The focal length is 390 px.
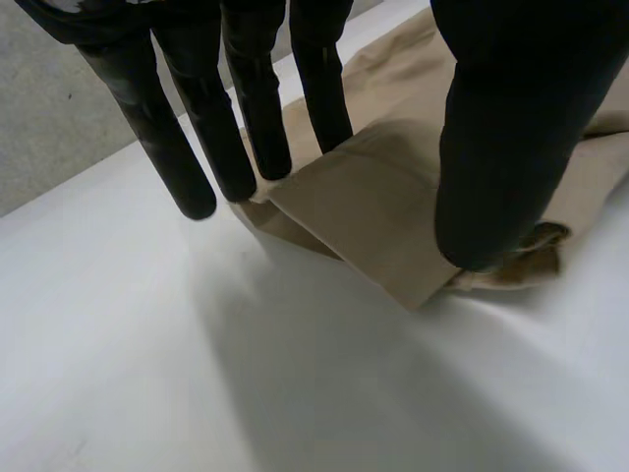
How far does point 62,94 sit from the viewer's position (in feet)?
1.869

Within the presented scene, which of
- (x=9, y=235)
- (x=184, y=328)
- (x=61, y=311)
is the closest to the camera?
(x=184, y=328)

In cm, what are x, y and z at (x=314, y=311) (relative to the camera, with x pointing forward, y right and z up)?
(16.7, 0.0, -3.1)

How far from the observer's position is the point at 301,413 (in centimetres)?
13.2

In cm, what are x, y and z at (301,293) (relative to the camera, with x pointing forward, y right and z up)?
(17.9, -0.7, -2.5)

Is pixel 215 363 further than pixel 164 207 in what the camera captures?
No

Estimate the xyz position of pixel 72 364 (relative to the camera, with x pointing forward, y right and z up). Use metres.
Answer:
(0.201, -0.128, -0.066)

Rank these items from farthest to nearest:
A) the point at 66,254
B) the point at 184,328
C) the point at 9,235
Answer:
the point at 9,235, the point at 66,254, the point at 184,328

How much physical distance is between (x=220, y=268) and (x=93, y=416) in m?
0.090

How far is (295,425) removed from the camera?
12.9cm

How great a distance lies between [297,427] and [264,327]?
1.99 inches

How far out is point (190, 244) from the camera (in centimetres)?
25.6

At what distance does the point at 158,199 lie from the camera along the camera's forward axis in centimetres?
35.5

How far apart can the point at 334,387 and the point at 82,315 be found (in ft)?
0.599

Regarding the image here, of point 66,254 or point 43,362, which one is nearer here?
point 43,362

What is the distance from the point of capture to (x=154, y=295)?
0.727ft

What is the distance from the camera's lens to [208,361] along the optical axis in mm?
166

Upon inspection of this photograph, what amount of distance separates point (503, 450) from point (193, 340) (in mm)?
132

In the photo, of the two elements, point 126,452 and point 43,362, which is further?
point 43,362

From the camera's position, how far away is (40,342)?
9.08 inches

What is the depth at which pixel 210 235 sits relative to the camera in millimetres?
255

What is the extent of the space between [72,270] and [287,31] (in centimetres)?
57.2

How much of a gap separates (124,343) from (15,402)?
0.061 meters
